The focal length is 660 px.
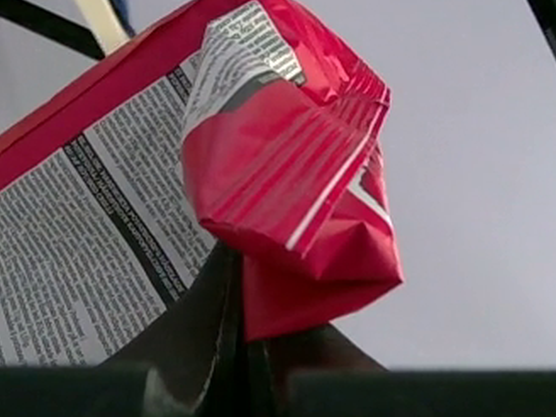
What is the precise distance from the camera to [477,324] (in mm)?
816

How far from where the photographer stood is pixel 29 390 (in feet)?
0.111

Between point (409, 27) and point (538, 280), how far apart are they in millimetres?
355

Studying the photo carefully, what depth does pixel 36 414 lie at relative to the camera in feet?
0.108

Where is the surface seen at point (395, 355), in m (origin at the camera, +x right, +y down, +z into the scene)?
(0.140, 0.175, 0.807)

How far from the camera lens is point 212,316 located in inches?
3.89

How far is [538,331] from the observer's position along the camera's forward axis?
32.36 inches

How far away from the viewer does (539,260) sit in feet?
2.722

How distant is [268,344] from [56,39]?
2.072 feet

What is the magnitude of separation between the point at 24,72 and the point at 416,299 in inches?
21.97

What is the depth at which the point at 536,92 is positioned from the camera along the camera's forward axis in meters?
0.849

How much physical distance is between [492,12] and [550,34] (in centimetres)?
194.4

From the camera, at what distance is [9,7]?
648 mm

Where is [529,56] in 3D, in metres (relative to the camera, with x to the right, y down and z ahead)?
(0.325, -0.197, 0.853)

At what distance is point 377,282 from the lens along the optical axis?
91 mm

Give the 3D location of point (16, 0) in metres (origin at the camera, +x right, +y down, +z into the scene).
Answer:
(-0.265, -0.210, 0.648)

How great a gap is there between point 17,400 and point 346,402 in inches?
0.65
